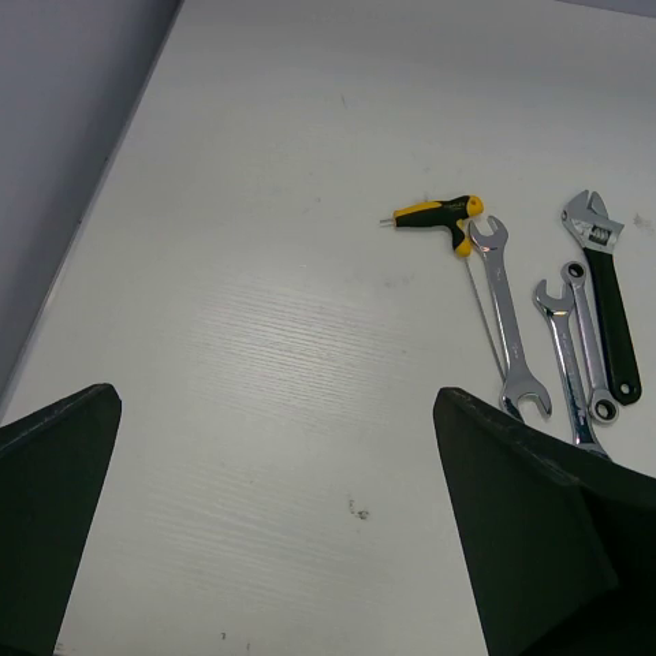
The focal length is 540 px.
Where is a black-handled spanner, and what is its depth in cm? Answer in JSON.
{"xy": [584, 215], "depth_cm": 45.6}
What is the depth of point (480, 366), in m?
0.42
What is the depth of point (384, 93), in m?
0.52
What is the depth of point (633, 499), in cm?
7.0
